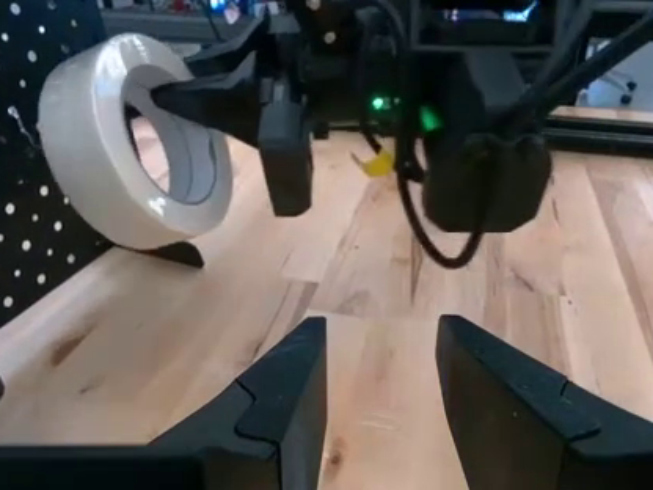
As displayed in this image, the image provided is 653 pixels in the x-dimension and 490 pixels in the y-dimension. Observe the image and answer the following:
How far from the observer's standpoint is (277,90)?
0.916ft

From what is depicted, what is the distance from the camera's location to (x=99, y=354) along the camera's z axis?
31.9cm

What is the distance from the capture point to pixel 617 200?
484mm

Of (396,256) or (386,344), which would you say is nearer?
(386,344)

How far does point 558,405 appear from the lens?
0.216ft

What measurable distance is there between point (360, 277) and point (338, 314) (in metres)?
0.048

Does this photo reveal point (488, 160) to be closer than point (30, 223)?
Yes

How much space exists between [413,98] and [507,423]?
0.714ft

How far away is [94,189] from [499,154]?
195mm

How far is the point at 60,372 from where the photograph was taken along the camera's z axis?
0.306 meters

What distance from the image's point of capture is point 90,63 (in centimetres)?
25.7

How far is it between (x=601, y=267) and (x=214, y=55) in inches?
12.71

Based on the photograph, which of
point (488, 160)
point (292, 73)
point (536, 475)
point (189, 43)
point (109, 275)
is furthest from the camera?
point (189, 43)

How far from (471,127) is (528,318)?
0.173 m

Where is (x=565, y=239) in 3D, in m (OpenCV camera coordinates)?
(0.204, -0.005, 0.427)

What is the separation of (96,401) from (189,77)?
0.648 feet

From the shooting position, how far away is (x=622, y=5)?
0.855m

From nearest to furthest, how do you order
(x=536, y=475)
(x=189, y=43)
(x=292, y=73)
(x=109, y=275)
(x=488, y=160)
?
1. (x=536, y=475)
2. (x=488, y=160)
3. (x=292, y=73)
4. (x=109, y=275)
5. (x=189, y=43)

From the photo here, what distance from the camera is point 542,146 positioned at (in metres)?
0.227

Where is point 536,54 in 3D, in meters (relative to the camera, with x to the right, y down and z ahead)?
(0.103, -0.094, 0.248)

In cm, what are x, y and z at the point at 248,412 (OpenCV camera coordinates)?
(-1.0, 2.2, 6.5)

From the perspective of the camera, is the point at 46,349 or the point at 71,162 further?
the point at 46,349

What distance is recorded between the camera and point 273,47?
304mm
